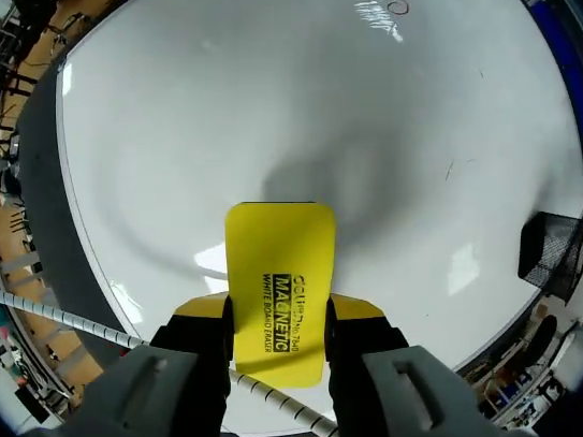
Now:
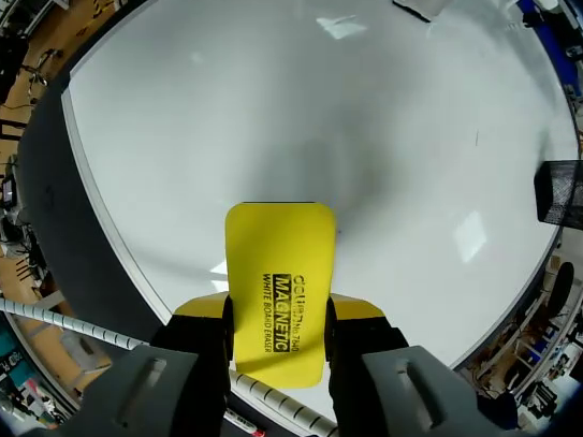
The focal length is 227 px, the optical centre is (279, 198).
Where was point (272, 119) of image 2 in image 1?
[200, 125]
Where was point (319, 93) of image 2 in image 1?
[252, 102]
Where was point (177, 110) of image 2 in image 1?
[131, 106]
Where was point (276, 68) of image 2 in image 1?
[217, 73]
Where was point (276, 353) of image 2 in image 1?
moved
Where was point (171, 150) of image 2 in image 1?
[120, 143]
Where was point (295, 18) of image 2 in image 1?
[253, 21]
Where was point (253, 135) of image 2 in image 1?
[182, 138]
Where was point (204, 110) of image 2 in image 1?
[149, 109]
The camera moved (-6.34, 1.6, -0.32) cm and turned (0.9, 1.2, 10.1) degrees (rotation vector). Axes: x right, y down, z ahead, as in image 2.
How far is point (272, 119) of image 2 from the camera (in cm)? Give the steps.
In image 1: (200, 125)
Lens distortion: too large to triangulate
Depth by eye ≈ 15.5 cm
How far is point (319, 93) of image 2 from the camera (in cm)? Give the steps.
In image 1: (252, 102)
Lens distortion: too large to triangulate
Depth by eye ≈ 15.3 cm
